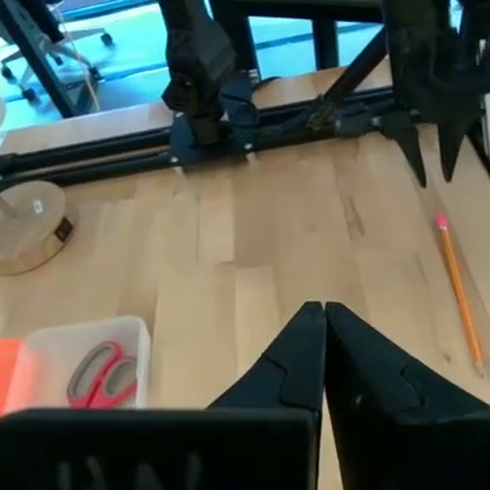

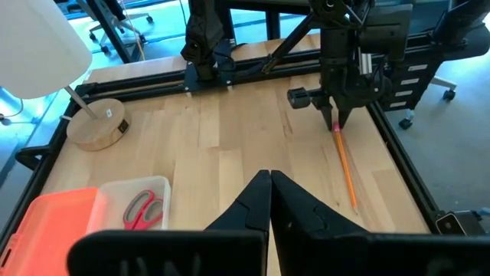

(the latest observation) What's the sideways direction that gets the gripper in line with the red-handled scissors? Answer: left
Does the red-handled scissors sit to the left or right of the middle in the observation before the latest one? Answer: left
